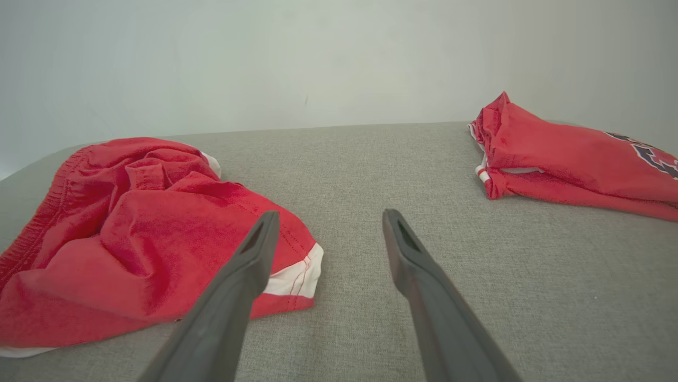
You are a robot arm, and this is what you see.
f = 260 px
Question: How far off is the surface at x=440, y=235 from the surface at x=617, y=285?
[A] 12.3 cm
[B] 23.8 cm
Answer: [A]

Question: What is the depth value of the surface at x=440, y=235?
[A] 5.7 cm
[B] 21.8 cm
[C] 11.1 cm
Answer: [B]

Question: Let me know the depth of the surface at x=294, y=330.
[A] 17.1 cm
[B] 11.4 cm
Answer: [A]

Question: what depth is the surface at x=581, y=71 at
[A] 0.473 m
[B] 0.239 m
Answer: [A]

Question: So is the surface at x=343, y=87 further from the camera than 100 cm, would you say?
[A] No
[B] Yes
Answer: [A]

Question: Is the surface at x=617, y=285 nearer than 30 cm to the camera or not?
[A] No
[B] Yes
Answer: [B]

